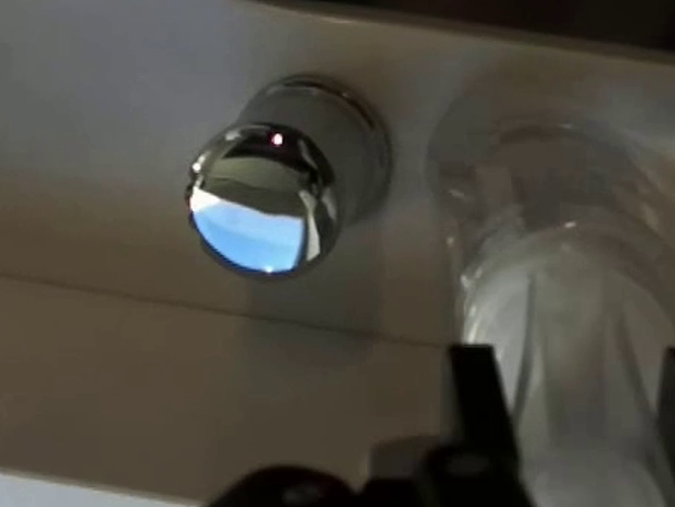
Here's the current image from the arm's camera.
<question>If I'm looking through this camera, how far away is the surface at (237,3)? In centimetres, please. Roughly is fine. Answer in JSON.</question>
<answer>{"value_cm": 32}</answer>
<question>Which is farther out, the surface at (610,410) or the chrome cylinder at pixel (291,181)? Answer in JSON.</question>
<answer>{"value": "chrome cylinder at pixel (291,181)"}</answer>
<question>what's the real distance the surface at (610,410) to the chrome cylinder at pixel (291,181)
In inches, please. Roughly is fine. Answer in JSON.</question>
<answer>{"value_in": 5}</answer>
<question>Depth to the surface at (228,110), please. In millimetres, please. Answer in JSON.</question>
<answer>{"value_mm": 332}</answer>
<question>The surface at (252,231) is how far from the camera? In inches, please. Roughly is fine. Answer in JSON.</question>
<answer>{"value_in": 11}</answer>
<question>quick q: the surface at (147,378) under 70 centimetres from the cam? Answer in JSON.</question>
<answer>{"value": true}</answer>
